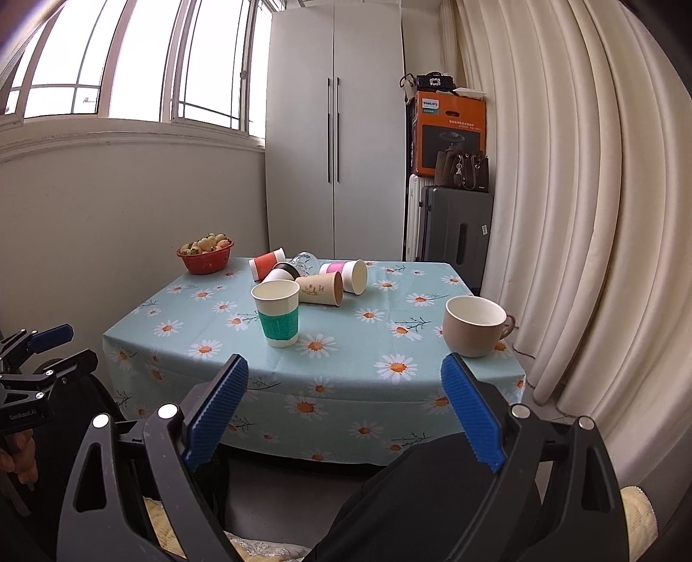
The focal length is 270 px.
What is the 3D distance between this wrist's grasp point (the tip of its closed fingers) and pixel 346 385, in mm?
236

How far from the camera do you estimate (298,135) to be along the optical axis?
165.1 centimetres

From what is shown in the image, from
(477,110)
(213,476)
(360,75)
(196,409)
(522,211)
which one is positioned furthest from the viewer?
(360,75)

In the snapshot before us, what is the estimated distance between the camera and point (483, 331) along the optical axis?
1.091 ft

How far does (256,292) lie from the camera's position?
0.40m

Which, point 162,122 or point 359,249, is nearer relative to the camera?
point 162,122

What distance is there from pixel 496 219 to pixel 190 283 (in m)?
1.41

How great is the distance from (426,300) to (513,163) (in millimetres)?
1021

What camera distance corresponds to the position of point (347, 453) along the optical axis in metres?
0.42

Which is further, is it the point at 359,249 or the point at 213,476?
the point at 359,249

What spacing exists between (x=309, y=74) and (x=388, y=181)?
3.304ft

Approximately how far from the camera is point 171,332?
431 mm

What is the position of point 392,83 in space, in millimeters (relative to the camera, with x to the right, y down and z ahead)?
(347, -1416, 1418)

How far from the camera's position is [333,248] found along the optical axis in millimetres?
1974

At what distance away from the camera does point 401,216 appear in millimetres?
1819

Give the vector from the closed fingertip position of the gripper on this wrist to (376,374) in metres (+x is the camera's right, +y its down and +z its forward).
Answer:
(0.045, 0.084, 0.222)

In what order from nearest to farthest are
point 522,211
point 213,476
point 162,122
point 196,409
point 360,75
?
point 196,409 → point 213,476 → point 162,122 → point 522,211 → point 360,75

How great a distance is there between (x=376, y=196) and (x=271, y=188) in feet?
2.53

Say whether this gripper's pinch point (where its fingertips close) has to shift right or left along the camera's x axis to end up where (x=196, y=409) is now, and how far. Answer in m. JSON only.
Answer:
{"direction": "left", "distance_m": 0.048}

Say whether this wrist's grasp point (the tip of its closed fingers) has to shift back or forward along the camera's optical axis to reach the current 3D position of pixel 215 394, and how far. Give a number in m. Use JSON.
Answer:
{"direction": "back", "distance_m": 0.049}

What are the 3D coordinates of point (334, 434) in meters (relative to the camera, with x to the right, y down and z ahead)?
(-0.012, 0.243, 0.392)

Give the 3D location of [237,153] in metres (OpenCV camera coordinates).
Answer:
(-0.645, -0.822, 1.397)

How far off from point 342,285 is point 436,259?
3.269 ft

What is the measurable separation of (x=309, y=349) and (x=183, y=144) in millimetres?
1095

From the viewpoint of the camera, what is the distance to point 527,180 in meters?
0.89

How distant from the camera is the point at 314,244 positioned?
1.98 metres
